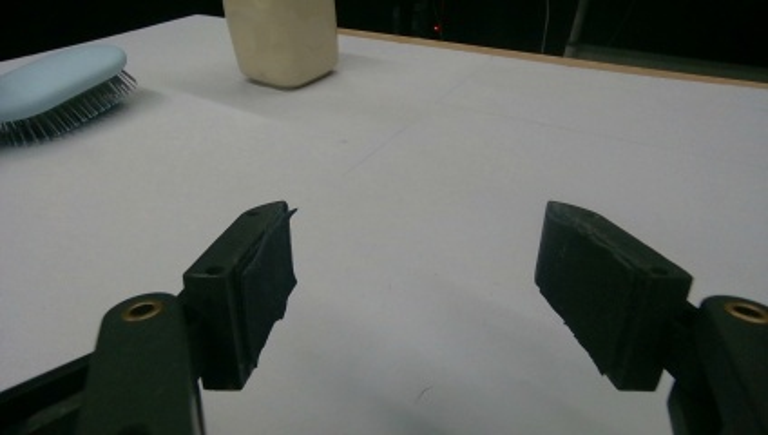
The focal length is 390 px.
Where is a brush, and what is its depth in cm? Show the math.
Location: (71, 86)
Edges: (46, 57), (74, 128)
Span in the image = sqrt((74 - 46)**2 + (128 - 57)**2) = 76 px
True span ~ 6.4 cm
Distance = focal length * true span / span in the image = 390 * 6.4 / 76 = 32.8 cm
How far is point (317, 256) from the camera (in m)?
0.19
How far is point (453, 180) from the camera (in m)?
0.24
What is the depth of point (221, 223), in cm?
21.5
